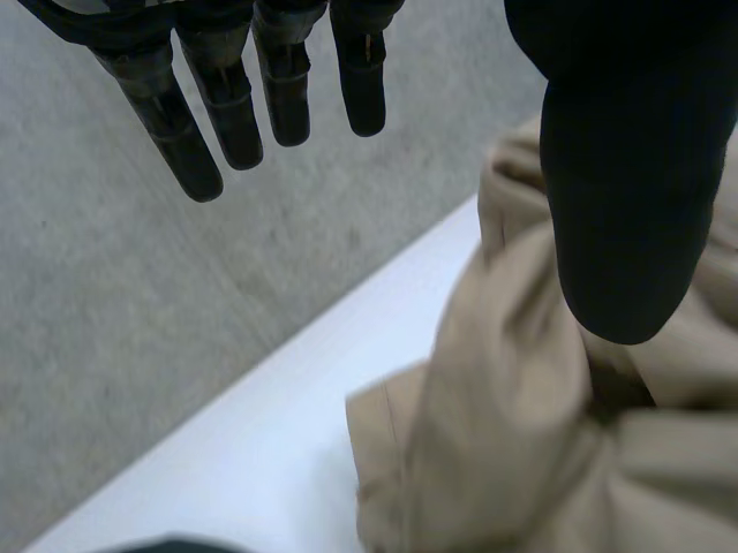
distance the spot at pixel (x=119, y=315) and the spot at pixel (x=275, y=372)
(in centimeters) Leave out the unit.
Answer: 21.9
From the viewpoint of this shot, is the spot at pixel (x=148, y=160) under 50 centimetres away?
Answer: no
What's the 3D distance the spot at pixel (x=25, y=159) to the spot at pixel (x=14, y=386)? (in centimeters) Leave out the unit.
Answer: 27.6
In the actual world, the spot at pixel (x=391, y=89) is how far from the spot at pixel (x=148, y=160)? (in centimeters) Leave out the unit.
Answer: 41.4
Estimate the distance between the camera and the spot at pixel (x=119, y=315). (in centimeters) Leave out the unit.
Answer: 59.8
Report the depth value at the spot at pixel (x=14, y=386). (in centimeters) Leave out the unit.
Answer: 54.7
